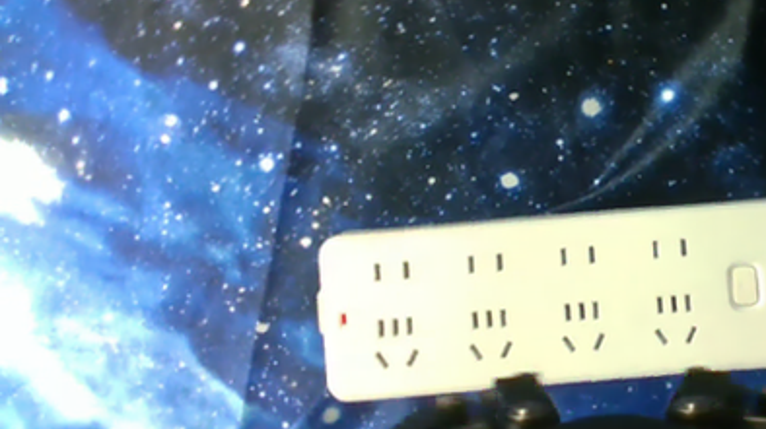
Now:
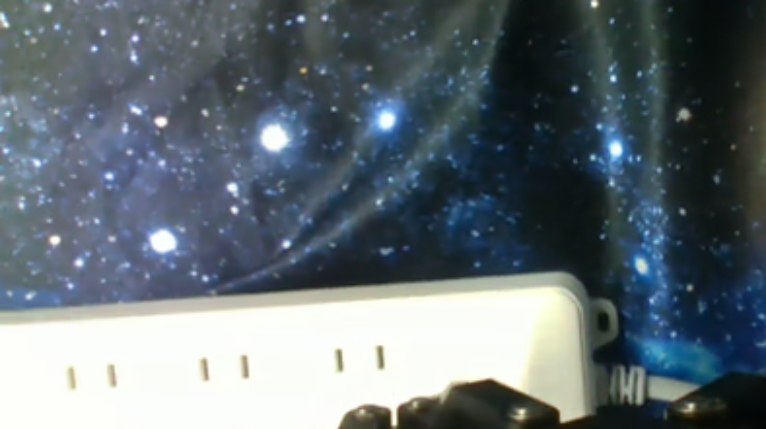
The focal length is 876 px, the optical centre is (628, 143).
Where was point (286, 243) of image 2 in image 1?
[596, 181]
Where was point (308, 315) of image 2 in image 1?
[633, 220]
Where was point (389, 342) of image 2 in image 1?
[689, 237]
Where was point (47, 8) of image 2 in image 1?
[432, 20]
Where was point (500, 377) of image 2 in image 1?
[763, 262]
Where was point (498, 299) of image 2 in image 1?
[761, 209]
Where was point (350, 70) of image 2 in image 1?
[642, 62]
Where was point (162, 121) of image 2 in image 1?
[514, 96]
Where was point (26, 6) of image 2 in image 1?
[416, 19]
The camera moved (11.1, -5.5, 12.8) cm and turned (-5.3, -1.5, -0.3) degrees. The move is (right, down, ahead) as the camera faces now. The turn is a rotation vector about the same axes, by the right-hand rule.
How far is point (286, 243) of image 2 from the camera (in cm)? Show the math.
Match in image 1: (596, 181)
Lens distortion: small
Without the rotation = (596, 181) rotated by (5.3, 1.5, 0.3) degrees = (619, 100)
Disparity in x = 619 - 286 = 333 px
Pixels from centre = 619 - 628 = -9 px
Depth = (focal length * move right - pixels from centre * move ahead) / disparity = (876 * 11.1 - (-9) * 12.8) / 333 = (9723.6 - (-115.2)) / 333 = 9838.8 / 333 = 29.5 cm
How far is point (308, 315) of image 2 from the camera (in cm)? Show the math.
Match in image 1: (633, 220)
Lens distortion: small
Without the rotation = (633, 220) rotated by (5.3, 1.5, 0.3) degrees = (656, 139)
Disparity in x = 656 - 308 = 348 px
Pixels from centre = 656 - 628 = 28 px
Depth = (focal length * move right - pixels from centre * move ahead) / disparity = (876 * 11.1 - 28 * 12.8) / 348 = (9723.6 - 358.4) / 348 = 9365.2 / 348 = 26.9 cm
